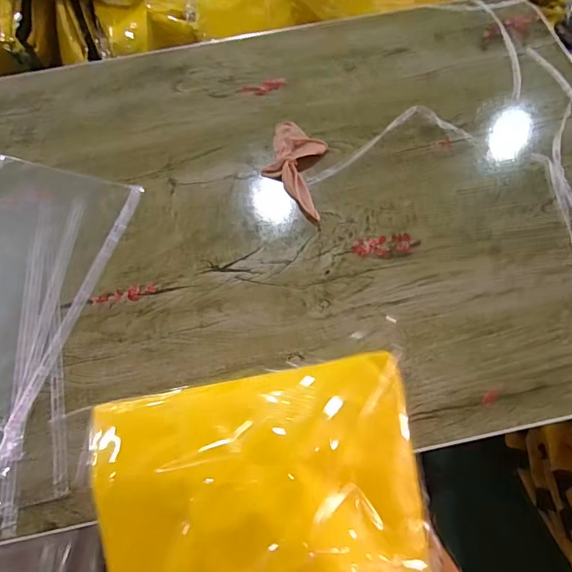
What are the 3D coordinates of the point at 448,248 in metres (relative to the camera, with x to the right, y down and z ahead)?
(0.184, -0.042, 0.492)

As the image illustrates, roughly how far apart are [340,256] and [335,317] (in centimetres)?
7.5

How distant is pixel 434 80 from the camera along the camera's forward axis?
595mm

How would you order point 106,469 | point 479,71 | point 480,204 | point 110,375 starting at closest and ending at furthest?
1. point 106,469
2. point 110,375
3. point 480,204
4. point 479,71

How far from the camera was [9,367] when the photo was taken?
455 millimetres

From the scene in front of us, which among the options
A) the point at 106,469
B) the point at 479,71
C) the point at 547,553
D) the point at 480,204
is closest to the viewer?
the point at 106,469

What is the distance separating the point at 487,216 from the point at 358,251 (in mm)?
158

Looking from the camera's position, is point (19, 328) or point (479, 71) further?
point (479, 71)

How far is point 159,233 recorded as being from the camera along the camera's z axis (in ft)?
1.674

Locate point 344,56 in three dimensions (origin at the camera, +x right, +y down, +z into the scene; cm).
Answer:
(8.4, -32.9, 62.4)

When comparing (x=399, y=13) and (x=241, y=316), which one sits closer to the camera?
(x=241, y=316)

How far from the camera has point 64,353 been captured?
1.496 ft

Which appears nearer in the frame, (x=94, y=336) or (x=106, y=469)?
(x=106, y=469)

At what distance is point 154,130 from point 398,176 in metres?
0.325

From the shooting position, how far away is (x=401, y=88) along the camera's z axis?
23.36 inches

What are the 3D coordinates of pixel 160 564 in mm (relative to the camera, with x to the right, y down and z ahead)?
(-82, 183, 286)

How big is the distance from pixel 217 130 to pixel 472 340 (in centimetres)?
40.7

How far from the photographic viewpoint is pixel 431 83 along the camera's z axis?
59.3cm

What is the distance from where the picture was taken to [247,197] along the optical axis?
20.65 inches

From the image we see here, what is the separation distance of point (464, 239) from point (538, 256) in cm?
8.1

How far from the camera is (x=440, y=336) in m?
0.446

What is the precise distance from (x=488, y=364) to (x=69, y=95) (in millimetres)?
634

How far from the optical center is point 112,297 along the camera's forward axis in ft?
1.579
